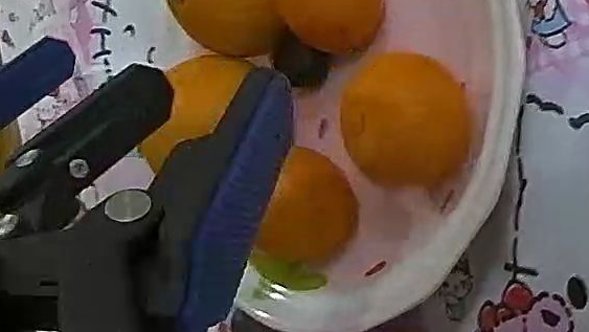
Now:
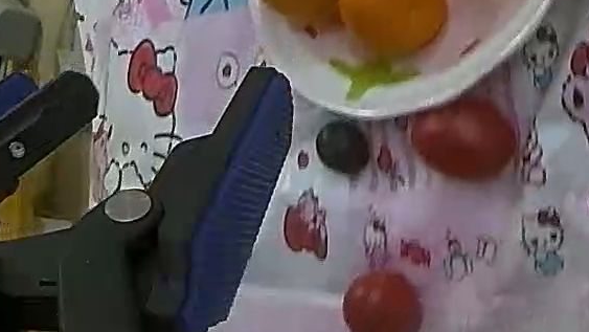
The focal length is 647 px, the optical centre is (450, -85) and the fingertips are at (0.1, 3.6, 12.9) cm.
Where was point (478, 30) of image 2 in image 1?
[386, 250]
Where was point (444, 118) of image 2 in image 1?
out of view
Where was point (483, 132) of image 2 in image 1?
out of view
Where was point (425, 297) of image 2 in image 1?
out of view
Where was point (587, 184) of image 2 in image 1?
out of view
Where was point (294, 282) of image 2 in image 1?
out of view
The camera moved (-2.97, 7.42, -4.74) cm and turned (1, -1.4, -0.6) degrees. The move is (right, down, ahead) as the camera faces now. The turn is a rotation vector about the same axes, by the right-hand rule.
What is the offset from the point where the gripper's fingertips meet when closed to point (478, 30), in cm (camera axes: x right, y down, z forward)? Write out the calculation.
In image 1: (386, 250)
Lens distortion: too large to triangulate
Depth by eye ≈ 24.7 cm
Right of the camera = (x - centre x) × depth / focal length = (478 - 450) × 24.7 / 647 = 1.1 cm
Down from the camera = (y - centre y) × depth / focal length = (30 - (-85)) × 24.7 / 647 = 4.4 cm
Offset = (right, down, depth) - fingertips = (1.1, 4.4, 24.7) - (0.1, 3.6, 12.9) = (1.0, 0.8, 11.8) cm
If I closed now, would that point be between the fingertips? no
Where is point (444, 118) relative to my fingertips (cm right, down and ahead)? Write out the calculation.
In image 1: out of view, so can't triangulate
Depth by eye ≈ 22.6 cm
Right of the camera ≈ -0.2 cm
Down from the camera ≈ 7.3 cm
Offset = (right, down, depth) - fingertips = (-0.2, 7.3, 22.6) - (0.1, 3.6, 12.9) = (-0.3, 3.7, 9.7) cm
If I closed now, would that point be between the fingertips? no
